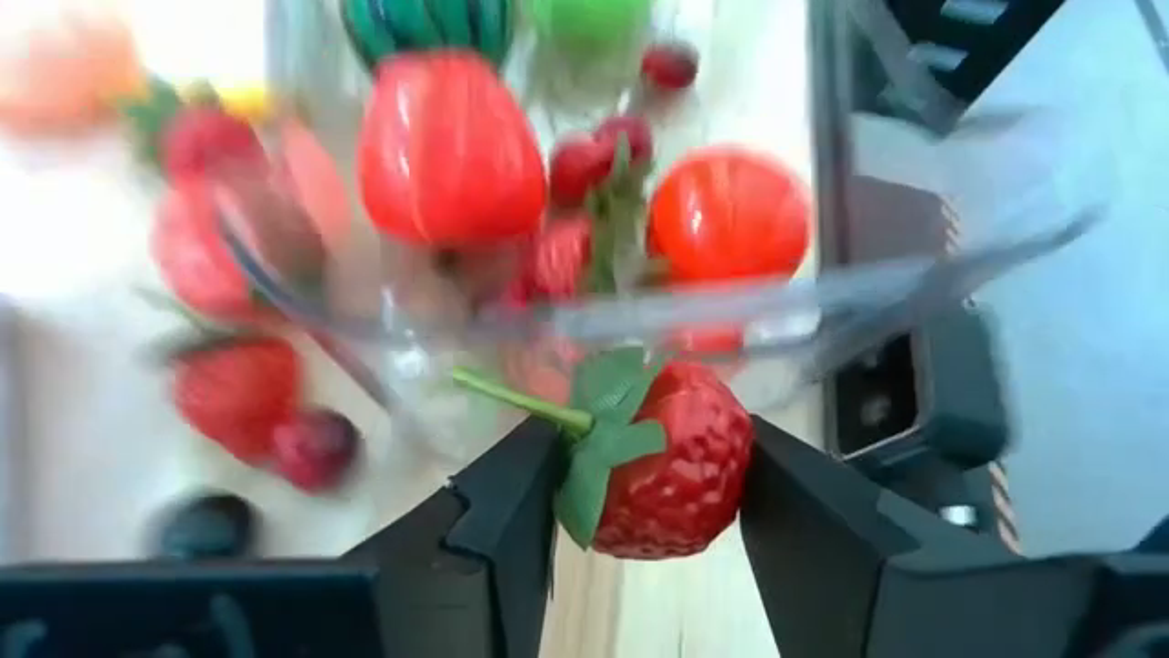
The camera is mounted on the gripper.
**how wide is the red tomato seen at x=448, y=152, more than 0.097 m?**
Nope

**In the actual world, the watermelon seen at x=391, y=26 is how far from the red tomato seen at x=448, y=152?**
0.064 m

